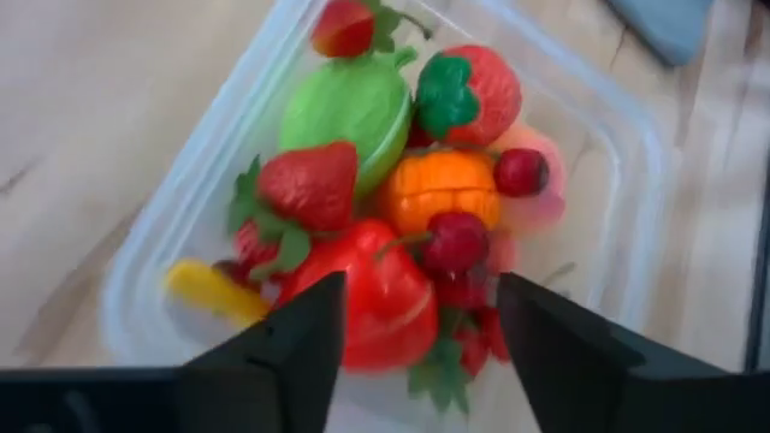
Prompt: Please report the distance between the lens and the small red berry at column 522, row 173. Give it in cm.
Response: The small red berry at column 522, row 173 sits about 15.7 centimeters away.

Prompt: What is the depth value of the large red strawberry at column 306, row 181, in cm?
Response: About 12.3 centimeters from the camera.

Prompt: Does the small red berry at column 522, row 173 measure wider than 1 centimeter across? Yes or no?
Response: yes

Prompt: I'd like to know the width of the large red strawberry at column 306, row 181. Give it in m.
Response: Somewhere near 0.031 meters.

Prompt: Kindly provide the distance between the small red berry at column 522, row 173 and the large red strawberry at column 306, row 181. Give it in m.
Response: approx 0.087 meters

